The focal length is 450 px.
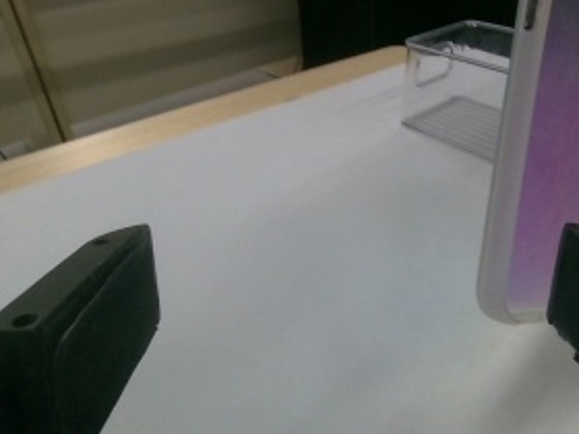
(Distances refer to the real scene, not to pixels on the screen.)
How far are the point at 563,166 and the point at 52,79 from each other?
4.834 ft

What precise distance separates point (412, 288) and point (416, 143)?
16.6 cm

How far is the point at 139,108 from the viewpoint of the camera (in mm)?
1552

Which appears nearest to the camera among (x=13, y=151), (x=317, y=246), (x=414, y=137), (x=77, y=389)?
(x=77, y=389)

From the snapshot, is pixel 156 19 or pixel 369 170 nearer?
pixel 369 170

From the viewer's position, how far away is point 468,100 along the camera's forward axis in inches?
13.21

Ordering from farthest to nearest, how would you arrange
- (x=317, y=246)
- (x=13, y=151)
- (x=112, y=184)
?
(x=13, y=151)
(x=112, y=184)
(x=317, y=246)

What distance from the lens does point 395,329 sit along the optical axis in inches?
8.76

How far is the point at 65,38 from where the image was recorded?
131.2 centimetres

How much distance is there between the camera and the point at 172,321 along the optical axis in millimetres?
232

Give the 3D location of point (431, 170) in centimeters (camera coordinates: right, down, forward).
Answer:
(10.8, -3.5, 33.7)

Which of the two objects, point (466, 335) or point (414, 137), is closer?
point (466, 335)

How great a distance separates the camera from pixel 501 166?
0.487 feet

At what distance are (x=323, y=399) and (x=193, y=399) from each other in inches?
2.25

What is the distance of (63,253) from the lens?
278 millimetres

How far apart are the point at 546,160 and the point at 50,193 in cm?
31.6

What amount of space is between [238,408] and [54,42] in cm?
140.5

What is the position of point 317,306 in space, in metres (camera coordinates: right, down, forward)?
(0.015, 0.047, 0.237)

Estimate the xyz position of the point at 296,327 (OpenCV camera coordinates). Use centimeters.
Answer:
(0.4, 5.6, 22.6)

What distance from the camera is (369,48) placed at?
1430 millimetres

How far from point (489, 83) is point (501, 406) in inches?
8.81

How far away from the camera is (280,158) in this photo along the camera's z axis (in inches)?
14.10

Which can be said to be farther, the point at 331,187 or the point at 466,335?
the point at 331,187
